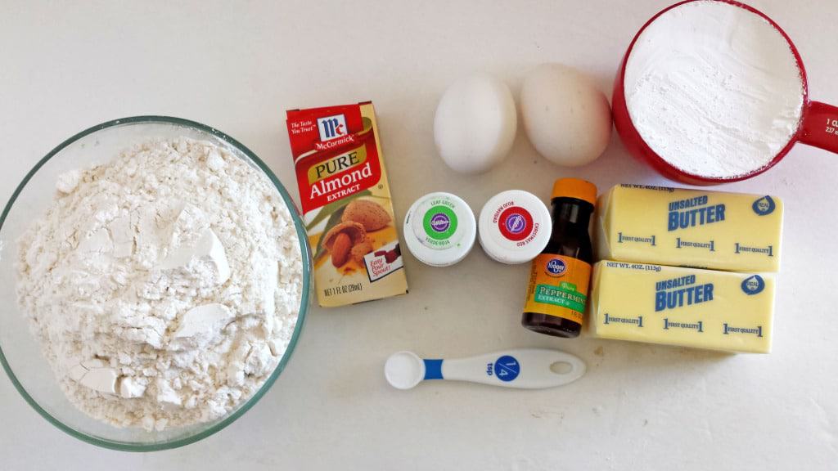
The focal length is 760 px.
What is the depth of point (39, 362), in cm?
36.9
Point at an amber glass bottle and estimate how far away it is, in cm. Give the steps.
Position in the image: (563, 264)
Endpoints: (550, 334), (578, 180)
Span in the image = √((578 − 550)² + (334 − 180)²) = 157 px
Physical span ≈ 8.1 cm
Depth = focal length × physical span ÷ span in the image = 760 × 8.1 ÷ 157 = 39.2 cm
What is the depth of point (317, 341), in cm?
41.6
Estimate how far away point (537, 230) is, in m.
0.38
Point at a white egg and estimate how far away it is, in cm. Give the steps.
Position in the image: (565, 114)
Endpoints: (537, 67), (592, 161)
Span in the image = √((592 − 537)² + (161 − 67)²) = 109 px
Physical span ≈ 5.6 cm
Depth = focal length × physical span ÷ span in the image = 760 × 5.6 ÷ 109 = 39.0 cm
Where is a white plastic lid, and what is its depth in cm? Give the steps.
Position in the image: (440, 229)
Endpoints: (440, 192), (440, 266)
Span in the image = 266 − 192 = 74 px
Physical span ≈ 3.7 cm
Depth = focal length × physical span ÷ span in the image = 760 × 3.7 ÷ 74 = 38.0 cm
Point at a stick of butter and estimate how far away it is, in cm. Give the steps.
Position in the image: (682, 306)
Endpoints: (592, 298), (772, 314)
Span in the image = √((772 − 592)² + (314 − 298)²) = 181 px
Physical span ≈ 9.1 cm
Depth = focal length × physical span ÷ span in the image = 760 × 9.1 ÷ 181 = 38.2 cm
